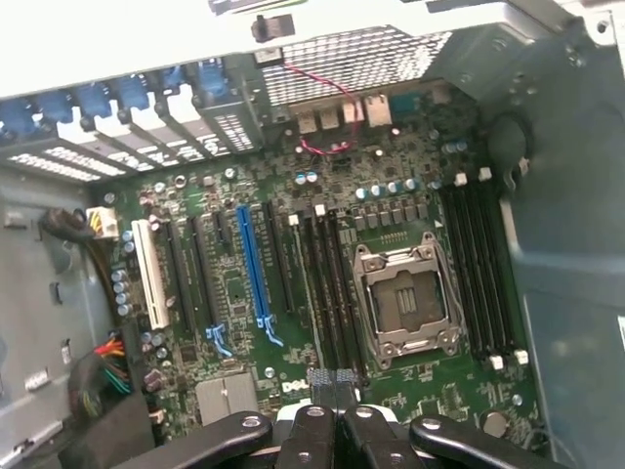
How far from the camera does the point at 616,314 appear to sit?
0.716 ft

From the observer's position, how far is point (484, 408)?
0.319m

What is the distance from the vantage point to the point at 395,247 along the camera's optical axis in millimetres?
319

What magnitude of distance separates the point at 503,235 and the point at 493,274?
0.033 meters

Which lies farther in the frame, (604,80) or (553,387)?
(553,387)

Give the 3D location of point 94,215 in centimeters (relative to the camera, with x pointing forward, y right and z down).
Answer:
(29.1, -16.6, -1.8)

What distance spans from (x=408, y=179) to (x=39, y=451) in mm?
298

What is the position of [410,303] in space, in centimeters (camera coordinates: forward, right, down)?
(31.6, 8.1, 5.3)

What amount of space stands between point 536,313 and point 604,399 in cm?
7.3

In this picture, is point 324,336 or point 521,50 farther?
point 324,336

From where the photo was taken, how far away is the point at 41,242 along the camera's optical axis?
0.251 meters

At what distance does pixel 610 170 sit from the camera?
0.201 metres

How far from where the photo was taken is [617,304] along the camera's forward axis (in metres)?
0.216

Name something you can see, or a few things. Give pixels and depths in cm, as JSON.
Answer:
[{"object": "socket", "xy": [403, 299], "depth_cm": 31.6}]

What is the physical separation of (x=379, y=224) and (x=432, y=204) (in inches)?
1.86

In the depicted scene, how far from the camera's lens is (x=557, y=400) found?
11.62 inches

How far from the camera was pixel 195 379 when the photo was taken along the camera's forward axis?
1.034 ft

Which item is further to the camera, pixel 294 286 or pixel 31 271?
pixel 294 286
